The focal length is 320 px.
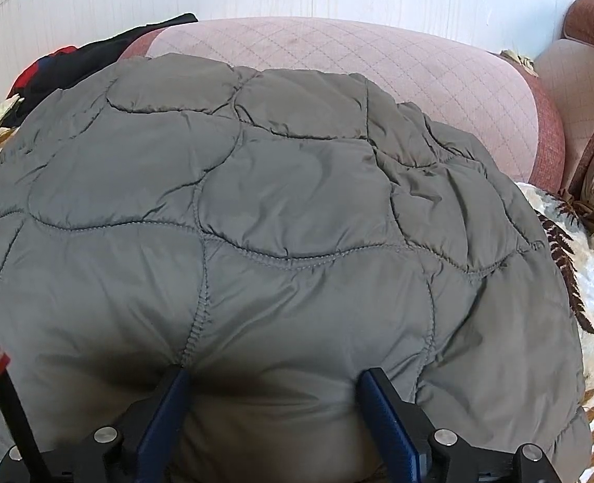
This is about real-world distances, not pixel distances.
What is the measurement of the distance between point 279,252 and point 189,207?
4.3 cm

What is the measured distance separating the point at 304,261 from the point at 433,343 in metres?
0.064

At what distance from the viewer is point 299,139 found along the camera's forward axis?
18.2 centimetres

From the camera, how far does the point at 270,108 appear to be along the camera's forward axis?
0.194m

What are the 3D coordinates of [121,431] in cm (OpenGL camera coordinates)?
(-4.5, -4.8, -6.2)

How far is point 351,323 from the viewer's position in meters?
0.112

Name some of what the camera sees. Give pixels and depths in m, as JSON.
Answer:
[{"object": "pink padded cushion", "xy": [358, 54], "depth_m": 0.391}]

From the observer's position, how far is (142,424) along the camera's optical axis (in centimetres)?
6.7

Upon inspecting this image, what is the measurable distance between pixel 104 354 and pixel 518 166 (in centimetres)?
55.2

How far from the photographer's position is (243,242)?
0.125 m

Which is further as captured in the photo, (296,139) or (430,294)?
(296,139)

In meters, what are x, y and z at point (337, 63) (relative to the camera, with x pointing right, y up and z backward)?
(0.058, 0.245, -0.389)

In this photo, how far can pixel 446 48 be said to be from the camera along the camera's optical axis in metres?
0.411

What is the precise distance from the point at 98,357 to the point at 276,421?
0.069 m

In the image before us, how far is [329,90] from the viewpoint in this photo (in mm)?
217

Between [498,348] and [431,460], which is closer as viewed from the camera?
[431,460]

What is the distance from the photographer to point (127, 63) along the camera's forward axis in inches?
8.12

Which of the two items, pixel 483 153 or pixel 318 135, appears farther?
pixel 483 153
